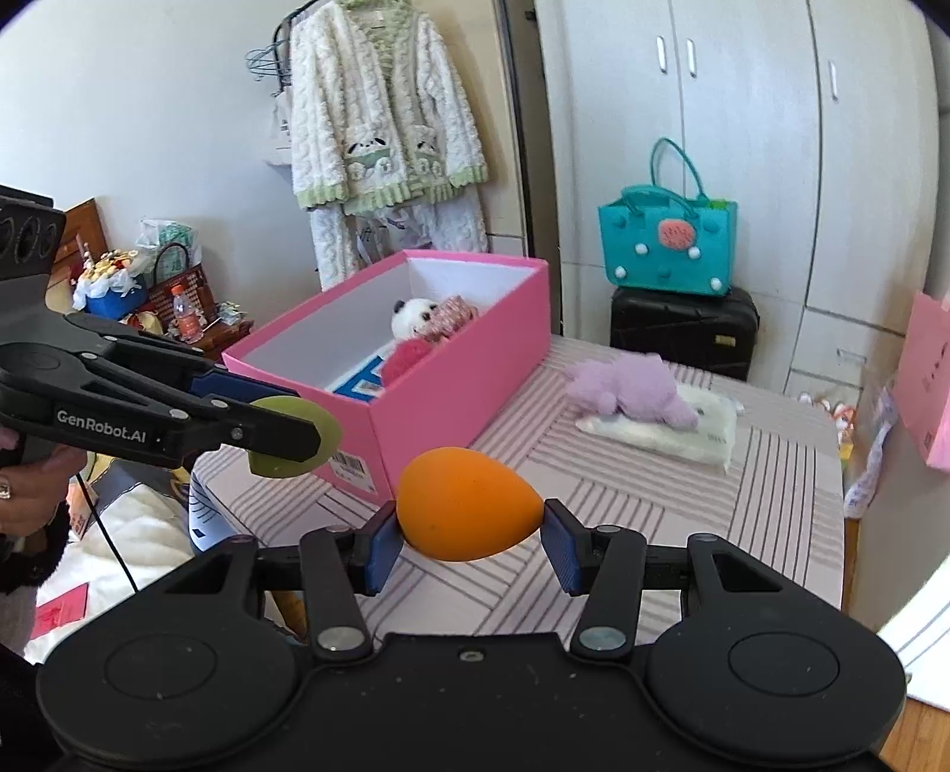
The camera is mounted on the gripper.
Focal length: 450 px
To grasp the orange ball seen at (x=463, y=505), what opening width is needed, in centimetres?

Roughly 4.6 centimetres

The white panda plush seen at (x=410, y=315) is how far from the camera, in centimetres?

Roughly 46.9 centimetres

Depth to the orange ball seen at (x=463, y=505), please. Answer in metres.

Roughly 0.129 metres

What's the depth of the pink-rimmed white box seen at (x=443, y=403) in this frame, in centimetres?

Roughly 34.1 centimetres

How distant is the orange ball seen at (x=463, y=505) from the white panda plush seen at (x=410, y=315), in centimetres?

Roughly 37.1 centimetres

